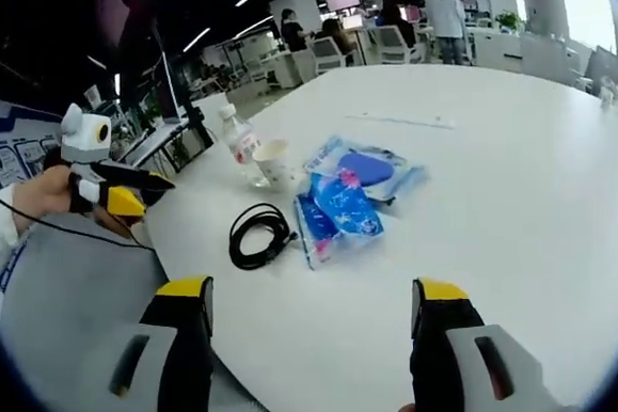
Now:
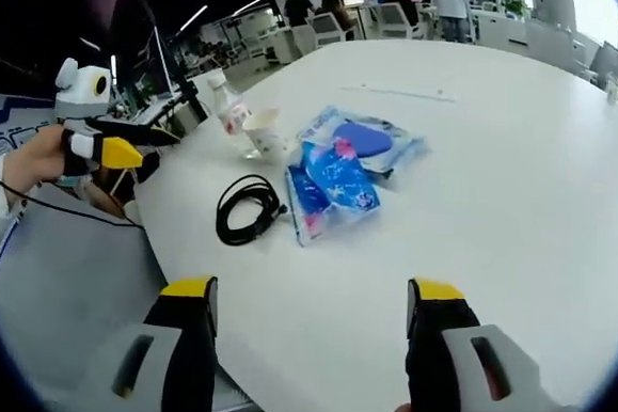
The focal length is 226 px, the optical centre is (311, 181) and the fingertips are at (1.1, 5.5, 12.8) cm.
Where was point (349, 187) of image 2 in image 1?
[355, 214]
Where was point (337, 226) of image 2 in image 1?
[345, 251]
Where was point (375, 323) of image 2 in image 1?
[380, 343]
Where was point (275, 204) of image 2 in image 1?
[286, 231]
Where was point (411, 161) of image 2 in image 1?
[412, 189]
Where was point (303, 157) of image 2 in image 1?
[311, 187]
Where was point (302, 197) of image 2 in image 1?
[311, 225]
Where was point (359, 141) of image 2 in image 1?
[362, 170]
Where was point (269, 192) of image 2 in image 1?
[280, 220]
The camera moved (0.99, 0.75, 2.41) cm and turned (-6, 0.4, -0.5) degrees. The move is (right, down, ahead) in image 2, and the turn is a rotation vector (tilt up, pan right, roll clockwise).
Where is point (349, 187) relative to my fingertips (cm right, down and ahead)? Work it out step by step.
Same point in image 1: (355, 214)
Lens distortion: small
Corrected for the turn = (355, 214) rotated by (6, -0.4, 0.5) degrees = (353, 190)
Disparity in x = 353 − 349 = 4 px, too small to triangulate
Depth by eye ≈ 27.3 cm
Right of the camera = (x − centre x) × depth / focal length = (349 − 311) × 27.3 / 226 = 4.6 cm
Down from the camera = (y − centre y) × depth / focal length = (187 − 181) × 27.3 / 226 = 0.7 cm
Offset = (right, down, depth) − fingertips = (4.6, 0.7, 27.3) − (1.1, 5.5, 12.8) = (3.5, -4.8, 14.5) cm
If I closed now, would that point be between the fingertips? no
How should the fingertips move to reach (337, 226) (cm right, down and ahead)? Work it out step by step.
Same point in image 1: (345, 251)
Lens distortion: small
Corrected for the turn = (345, 251) rotated by (6, -0.4, 0.5) degrees = (342, 226)
Disparity in x = 342 − 337 = 5 px, too small to triangulate
Depth by eye ≈ 26.5 cm
Right of the camera ≈ 3.2 cm
Down from the camera ≈ 5.4 cm
Offset = (right, down, depth) − fingertips = (3.2, 5.4, 26.5) − (1.1, 5.5, 12.8) = (2.1, -0.1, 13.7) cm
If I closed now, would that point be between the fingertips? no
